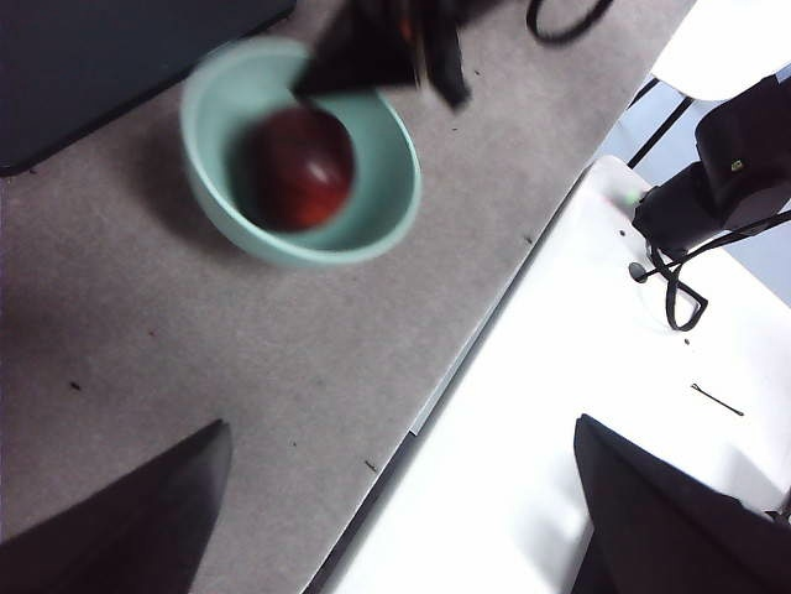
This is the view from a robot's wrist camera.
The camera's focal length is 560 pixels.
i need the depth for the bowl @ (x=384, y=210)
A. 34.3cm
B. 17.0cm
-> A
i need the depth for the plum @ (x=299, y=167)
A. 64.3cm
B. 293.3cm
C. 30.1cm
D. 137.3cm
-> C
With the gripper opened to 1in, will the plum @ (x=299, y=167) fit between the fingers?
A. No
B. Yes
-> A
